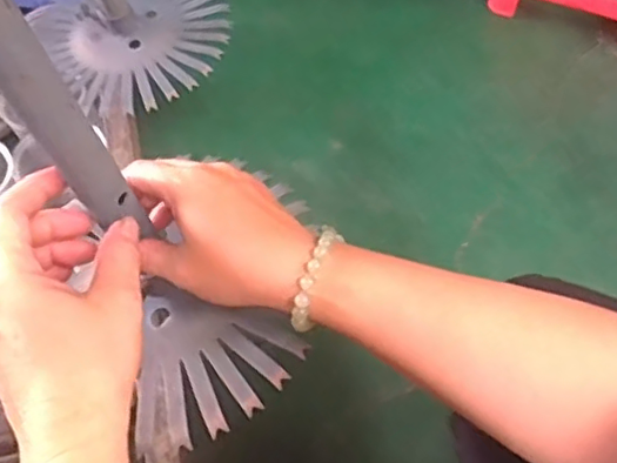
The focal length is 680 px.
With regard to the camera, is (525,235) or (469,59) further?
(469,59)

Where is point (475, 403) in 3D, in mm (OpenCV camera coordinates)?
(86, 88, 351)

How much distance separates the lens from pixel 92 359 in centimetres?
31.7

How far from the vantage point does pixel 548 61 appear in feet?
3.371

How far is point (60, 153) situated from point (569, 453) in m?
0.286

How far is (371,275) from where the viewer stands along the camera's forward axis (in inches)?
13.91

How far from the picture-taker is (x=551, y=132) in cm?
95.5

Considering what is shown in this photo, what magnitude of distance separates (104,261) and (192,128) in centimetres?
71.8

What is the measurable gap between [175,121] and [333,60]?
25.8cm

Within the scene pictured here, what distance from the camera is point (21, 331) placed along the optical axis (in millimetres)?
314

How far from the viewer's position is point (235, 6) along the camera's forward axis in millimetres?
1079

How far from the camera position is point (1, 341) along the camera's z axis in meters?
0.319

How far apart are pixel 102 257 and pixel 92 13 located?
1.444 ft

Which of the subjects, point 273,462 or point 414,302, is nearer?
point 414,302

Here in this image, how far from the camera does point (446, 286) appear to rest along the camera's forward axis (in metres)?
0.355

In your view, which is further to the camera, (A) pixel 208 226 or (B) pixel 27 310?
(A) pixel 208 226

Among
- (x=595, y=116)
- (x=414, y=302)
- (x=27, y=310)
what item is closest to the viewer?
(x=27, y=310)

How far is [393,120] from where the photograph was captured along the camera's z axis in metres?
0.964

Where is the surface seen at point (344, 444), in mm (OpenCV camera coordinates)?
(42, 224, 751)

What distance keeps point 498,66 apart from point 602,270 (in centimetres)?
37.4

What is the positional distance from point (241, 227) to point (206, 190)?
0.089ft

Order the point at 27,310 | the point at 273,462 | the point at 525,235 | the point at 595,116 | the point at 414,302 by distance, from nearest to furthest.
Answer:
the point at 27,310, the point at 414,302, the point at 273,462, the point at 525,235, the point at 595,116

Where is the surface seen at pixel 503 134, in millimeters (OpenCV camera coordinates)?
(283, -141, 956)
